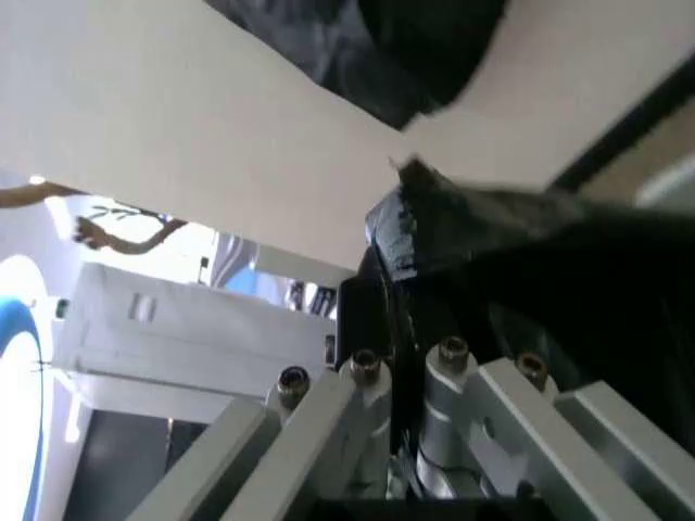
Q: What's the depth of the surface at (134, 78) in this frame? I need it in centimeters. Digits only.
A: 51.6
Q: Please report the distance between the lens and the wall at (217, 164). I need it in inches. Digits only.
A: 25.0
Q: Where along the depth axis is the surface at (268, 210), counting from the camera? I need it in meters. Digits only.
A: 0.724
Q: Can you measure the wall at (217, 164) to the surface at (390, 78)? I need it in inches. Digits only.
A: 14.7
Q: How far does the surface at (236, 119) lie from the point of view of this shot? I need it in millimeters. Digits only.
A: 565
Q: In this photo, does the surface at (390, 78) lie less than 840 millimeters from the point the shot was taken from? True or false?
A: true
